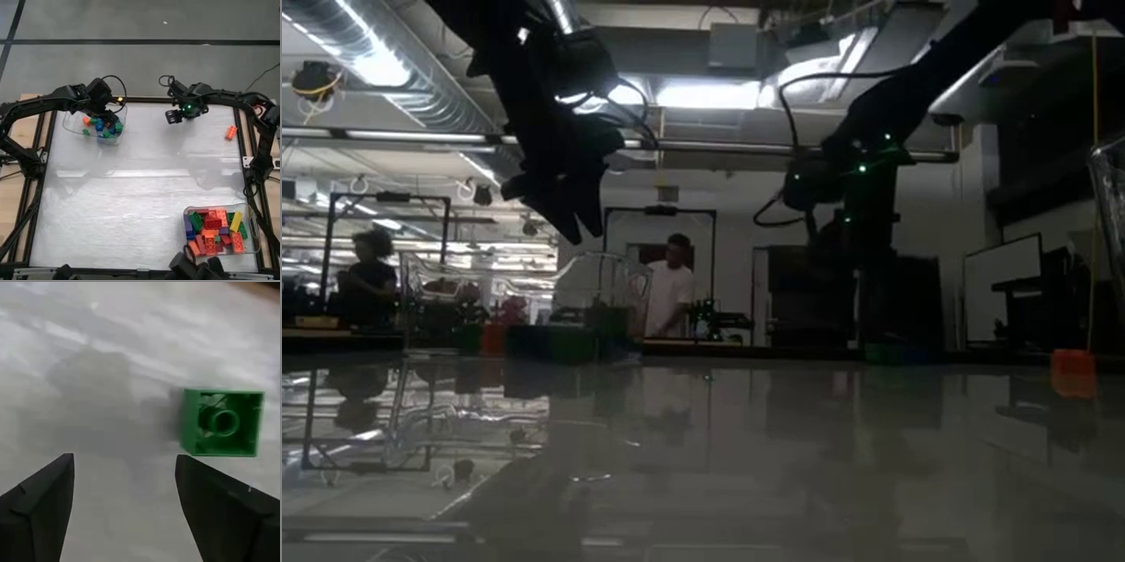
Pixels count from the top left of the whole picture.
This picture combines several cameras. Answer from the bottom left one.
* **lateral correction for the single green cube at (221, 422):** right
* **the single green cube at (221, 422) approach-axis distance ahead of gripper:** 2.2 centimeters
